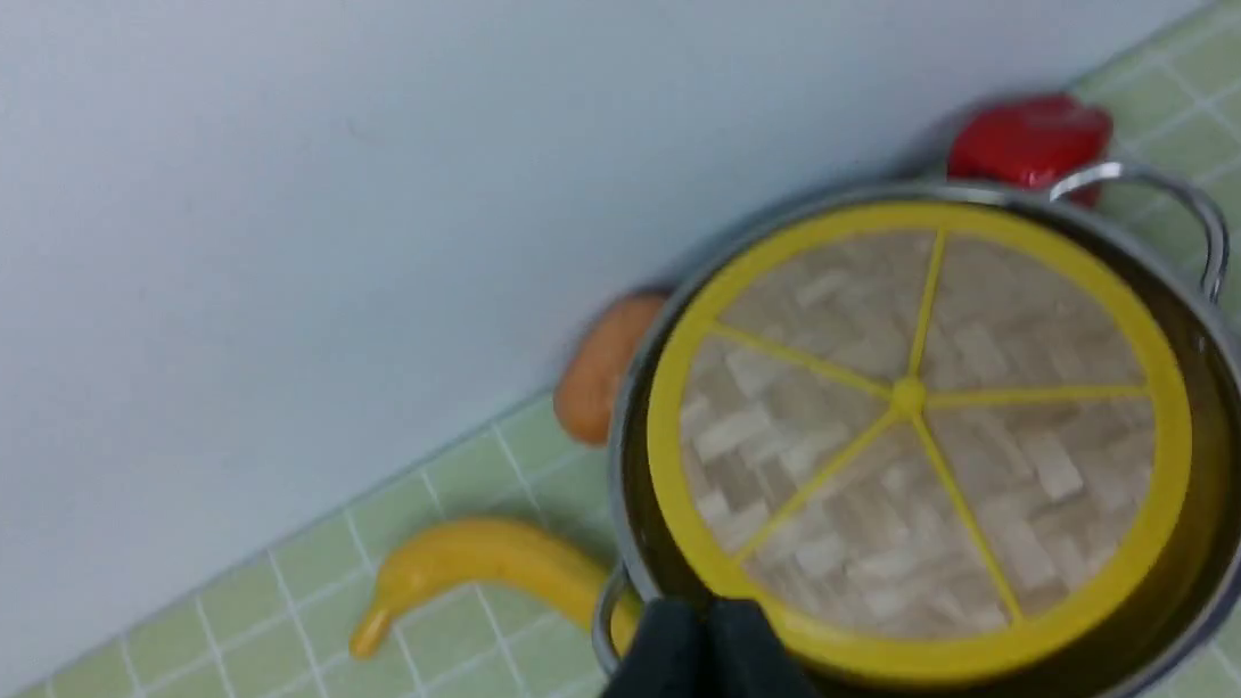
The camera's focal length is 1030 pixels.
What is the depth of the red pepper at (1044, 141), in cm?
49.1
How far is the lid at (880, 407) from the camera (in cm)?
42.7
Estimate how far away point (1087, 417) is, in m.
0.41
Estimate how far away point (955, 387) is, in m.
0.42
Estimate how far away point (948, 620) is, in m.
0.40
